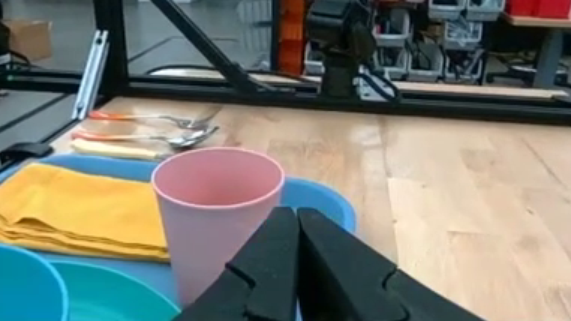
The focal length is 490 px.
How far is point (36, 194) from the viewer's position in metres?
0.459

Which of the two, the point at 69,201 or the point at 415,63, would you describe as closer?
the point at 69,201

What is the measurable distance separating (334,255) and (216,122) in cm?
62.6

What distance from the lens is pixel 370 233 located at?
449 mm

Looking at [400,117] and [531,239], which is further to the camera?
[400,117]

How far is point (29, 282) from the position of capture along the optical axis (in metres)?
0.250

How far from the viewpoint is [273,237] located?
0.283ft

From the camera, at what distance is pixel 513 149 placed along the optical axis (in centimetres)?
63.4

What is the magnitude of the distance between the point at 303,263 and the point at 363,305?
0.023 metres

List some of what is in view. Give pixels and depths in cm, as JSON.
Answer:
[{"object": "cup", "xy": [218, 224], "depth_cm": 27.1}]

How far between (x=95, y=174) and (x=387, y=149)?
13.88 inches

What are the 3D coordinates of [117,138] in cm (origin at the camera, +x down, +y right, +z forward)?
(-2.8, -21.9, 61.3)

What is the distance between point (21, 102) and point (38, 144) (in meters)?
3.001

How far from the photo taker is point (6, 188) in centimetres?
45.5

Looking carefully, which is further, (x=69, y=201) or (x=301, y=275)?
(x=69, y=201)

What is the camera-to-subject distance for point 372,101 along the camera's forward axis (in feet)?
2.427

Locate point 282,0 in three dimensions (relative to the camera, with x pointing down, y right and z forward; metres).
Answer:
(-0.894, -0.022, 2.685)

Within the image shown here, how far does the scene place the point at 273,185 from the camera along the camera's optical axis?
12.06 inches
